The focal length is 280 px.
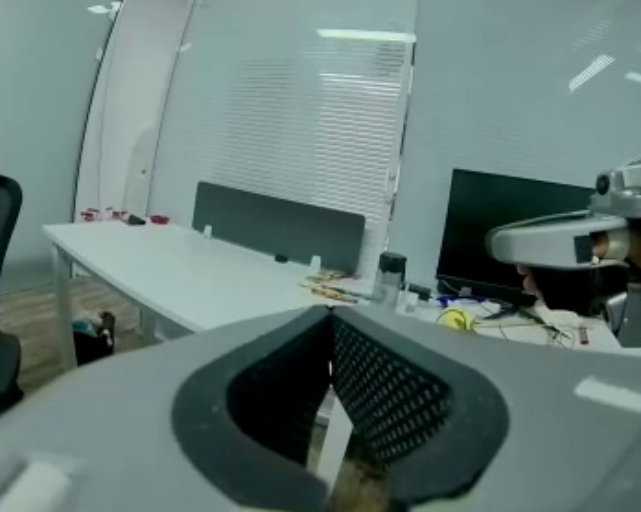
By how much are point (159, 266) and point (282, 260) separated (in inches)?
18.86

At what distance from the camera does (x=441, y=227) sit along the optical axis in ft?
3.310

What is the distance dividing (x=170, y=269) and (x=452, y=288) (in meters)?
0.976

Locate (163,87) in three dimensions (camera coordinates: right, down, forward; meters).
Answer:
(-0.929, -0.908, 1.268)

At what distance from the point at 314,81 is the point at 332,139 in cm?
28.5

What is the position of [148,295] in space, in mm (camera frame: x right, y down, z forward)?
(-444, 122, 686)

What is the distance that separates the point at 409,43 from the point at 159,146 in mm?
1419

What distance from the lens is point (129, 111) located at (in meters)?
1.451

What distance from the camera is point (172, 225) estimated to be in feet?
4.463

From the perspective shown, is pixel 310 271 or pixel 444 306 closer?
pixel 444 306

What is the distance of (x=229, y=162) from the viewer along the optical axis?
1.240 metres

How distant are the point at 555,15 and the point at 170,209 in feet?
6.931

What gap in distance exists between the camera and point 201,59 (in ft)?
3.914

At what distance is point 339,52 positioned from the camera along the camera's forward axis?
0.983 metres

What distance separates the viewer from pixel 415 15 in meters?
0.848

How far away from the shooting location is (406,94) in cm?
93.9

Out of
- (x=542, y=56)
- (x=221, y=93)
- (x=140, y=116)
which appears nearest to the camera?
(x=542, y=56)

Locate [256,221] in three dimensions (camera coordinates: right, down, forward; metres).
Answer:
(-0.277, -0.142, 1.198)

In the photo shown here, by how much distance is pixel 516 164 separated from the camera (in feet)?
2.866

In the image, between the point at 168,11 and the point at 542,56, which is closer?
the point at 542,56

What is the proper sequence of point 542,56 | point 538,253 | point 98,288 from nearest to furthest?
point 538,253 < point 542,56 < point 98,288

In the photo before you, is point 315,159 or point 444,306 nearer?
point 444,306

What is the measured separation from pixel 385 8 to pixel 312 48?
1.284 ft
